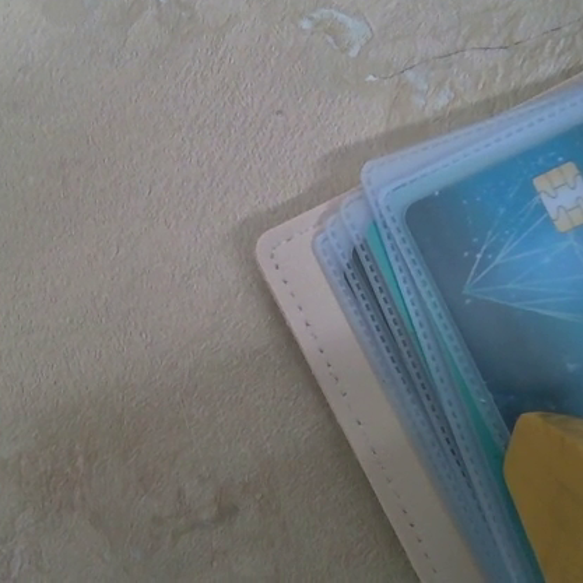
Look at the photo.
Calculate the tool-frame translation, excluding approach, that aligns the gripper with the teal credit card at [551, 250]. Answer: right: 0.056 m; up: 0.029 m
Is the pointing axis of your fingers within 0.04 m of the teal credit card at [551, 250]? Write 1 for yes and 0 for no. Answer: 0
